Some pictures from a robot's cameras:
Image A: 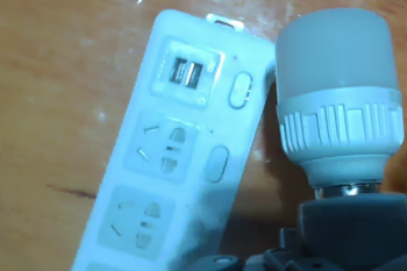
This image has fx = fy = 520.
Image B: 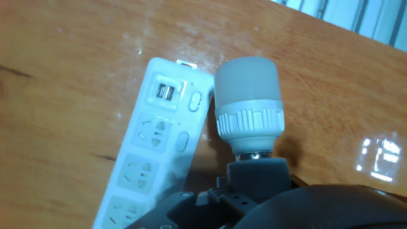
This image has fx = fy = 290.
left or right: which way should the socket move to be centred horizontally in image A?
right

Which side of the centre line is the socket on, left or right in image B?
left

